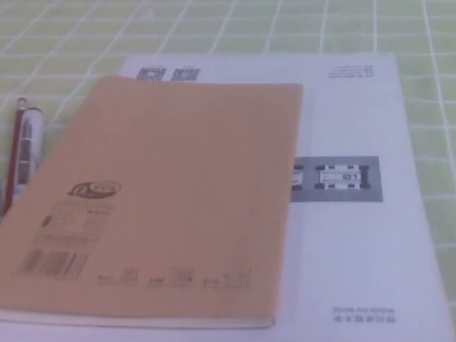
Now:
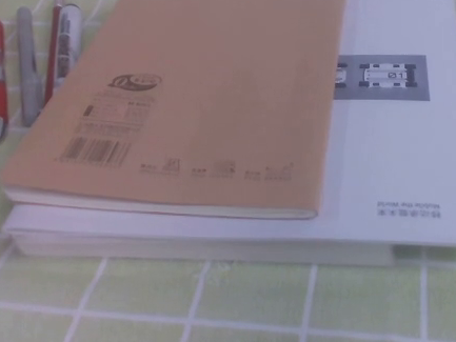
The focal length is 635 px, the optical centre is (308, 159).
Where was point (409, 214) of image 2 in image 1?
[364, 319]
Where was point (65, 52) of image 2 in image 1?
[26, 157]
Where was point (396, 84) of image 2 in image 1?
[351, 186]
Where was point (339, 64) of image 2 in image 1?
[296, 166]
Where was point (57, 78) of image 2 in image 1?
[17, 184]
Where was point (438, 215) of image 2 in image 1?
[393, 320]
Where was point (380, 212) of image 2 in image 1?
[336, 318]
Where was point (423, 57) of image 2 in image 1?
[376, 157]
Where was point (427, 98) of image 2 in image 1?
[380, 199]
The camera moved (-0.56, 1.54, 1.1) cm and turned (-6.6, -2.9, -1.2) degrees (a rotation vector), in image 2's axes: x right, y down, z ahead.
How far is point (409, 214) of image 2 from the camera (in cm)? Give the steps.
Match in image 1: (364, 319)
Lens distortion: small
With the camera's turn undone = (364, 319) rotated by (6.6, 2.9, 1.2) degrees = (392, 245)
Disparity in y = 245 - 214 = 31 px
Pixels from centre = 245 - 159 = 86 px
Depth = (focal length · move down - pixels from centre · move ahead) / disparity = (635 · 1.54 - 86 · 1.1) / 31 = (977.9 - 94.6) / 31 = 883.3 / 31 = 28.5 cm
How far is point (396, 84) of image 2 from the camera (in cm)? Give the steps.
Match in image 1: (351, 186)
Lens distortion: small
With the camera's turn undone = (351, 186) rotated by (6.6, 2.9, 1.2) degrees = (384, 114)
Disparity in y = 114 - 84 = 30 px
Pixels from centre = 114 - 159 = -45 px
Depth = (focal length · move down - pixels from centre · move ahead) / disparity = (635 · 1.54 - (-45) · 1.1) / 30 = (977.9 - (-49.5)) / 30 = 1027.4 / 30 = 34.2 cm
